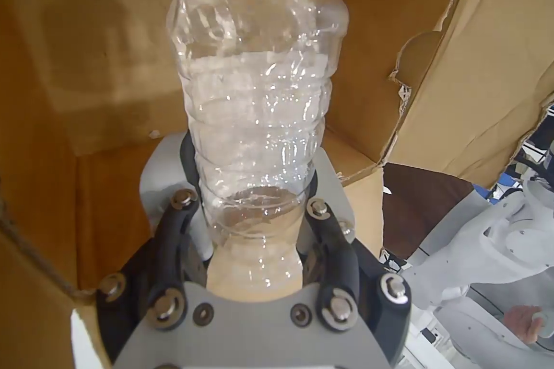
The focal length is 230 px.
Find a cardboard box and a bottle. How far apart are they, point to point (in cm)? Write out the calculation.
Cardboard box: pixel (448, 71), depth ~ 19.5 cm
Bottle: pixel (256, 27), depth ~ 7.5 cm
Difference across the image ~ 17.5 cm
Depth difference = 19.5 - 7.5 = 12.0 cm
Total distance = sqrt(difference across the image**2 + depth difference**2) = sqrt(17.5**2 + 12.0**2) = 21.2 cm
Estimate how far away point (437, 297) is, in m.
0.442
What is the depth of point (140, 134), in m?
0.254
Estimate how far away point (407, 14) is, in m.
0.192
